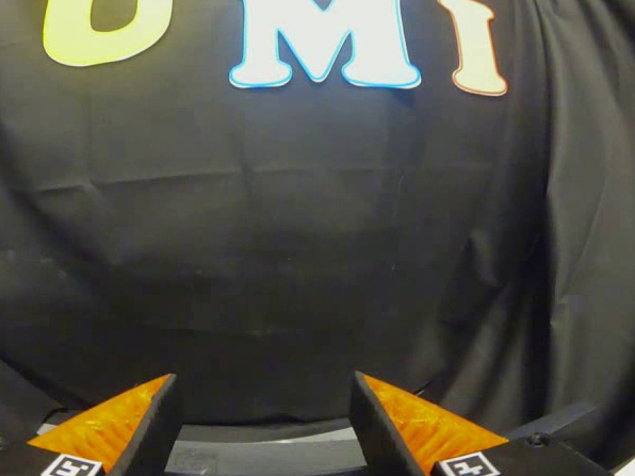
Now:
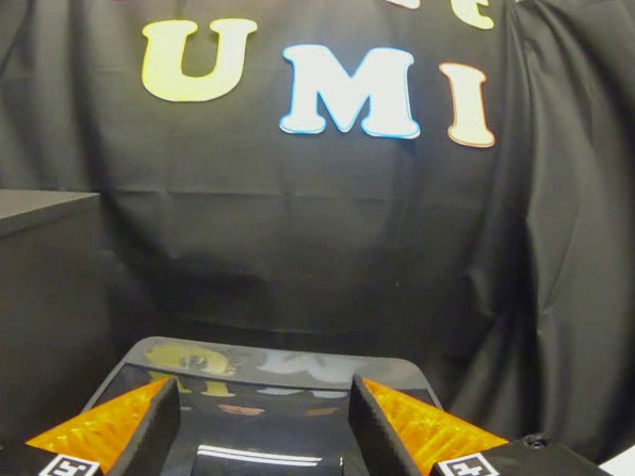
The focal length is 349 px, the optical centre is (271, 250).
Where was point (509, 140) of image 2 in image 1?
[522, 88]
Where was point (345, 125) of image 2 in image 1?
[319, 72]
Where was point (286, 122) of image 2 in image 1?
[237, 75]
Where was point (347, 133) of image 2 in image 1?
[323, 83]
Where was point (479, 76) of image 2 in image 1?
[486, 12]
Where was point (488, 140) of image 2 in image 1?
[500, 87]
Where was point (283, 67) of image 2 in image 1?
[229, 3]
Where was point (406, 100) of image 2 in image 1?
[400, 37]
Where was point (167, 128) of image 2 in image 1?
[82, 101]
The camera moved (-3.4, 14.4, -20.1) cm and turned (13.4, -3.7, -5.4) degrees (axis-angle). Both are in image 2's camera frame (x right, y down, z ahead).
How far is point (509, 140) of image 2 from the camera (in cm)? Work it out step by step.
Match in image 1: (522, 88)
Lens distortion: too large to triangulate
Estimated depth: about 87.5 cm
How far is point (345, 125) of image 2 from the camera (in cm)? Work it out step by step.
Match in image 1: (319, 72)
Lens distortion: too large to triangulate
Estimated depth: about 84.1 cm
